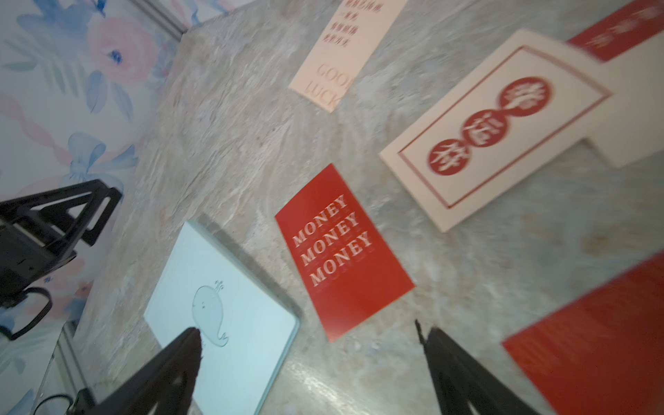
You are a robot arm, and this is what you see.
which object is farther from the fingertips, the red card at x=353, y=274 or the red-and-cream card at x=536, y=97? choose one please.
A: the red-and-cream card
B: the red card
A
The pale blue album doesn't move. Which way, right or left, does the red-and-cream card at x=536, y=97 need to travel in the image to reach it?
A: left
B: right
A
With the pale blue album as the destination, does the red-and-cream card at x=536, y=97 travel closer to the camera or farther from the camera?
A: closer
B: farther
B
In the image, going from the pale blue album to the red-and-cream card at x=536, y=97, is the direction up or down?
A: up
B: down
A
